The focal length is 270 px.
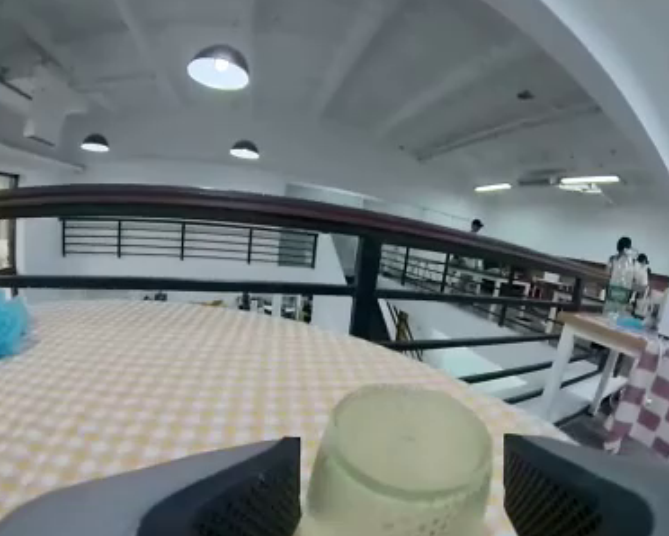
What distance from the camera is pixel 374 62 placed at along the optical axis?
3556mm

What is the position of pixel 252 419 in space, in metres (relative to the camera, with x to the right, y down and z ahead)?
(-0.072, 0.121, 0.206)

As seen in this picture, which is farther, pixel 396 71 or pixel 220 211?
pixel 396 71

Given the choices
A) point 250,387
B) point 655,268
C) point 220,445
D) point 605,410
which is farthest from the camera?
point 655,268

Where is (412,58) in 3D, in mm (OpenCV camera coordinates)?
(903, -2947, 3254)

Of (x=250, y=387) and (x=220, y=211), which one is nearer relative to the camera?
(x=250, y=387)

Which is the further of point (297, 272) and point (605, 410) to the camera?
point (297, 272)

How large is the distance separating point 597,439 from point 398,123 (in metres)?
5.942

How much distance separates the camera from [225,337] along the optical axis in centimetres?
37.3

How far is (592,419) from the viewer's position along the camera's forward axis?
109.8 cm

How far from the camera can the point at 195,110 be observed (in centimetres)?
490.4

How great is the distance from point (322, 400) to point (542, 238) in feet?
22.679

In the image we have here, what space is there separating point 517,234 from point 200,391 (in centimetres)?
720.3

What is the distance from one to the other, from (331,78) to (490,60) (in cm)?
251.0

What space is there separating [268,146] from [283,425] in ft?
20.732

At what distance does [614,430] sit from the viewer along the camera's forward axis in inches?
20.34

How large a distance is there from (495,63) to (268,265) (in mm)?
5692

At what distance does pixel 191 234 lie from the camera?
5.886 metres

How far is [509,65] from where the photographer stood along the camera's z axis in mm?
2652

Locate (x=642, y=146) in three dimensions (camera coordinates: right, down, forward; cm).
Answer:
(236.0, -113.3, 124.7)

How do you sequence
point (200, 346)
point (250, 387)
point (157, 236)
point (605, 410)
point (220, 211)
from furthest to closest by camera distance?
point (157, 236) → point (605, 410) → point (220, 211) → point (200, 346) → point (250, 387)

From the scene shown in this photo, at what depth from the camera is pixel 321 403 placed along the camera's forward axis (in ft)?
0.772

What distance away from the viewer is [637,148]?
1.307 meters
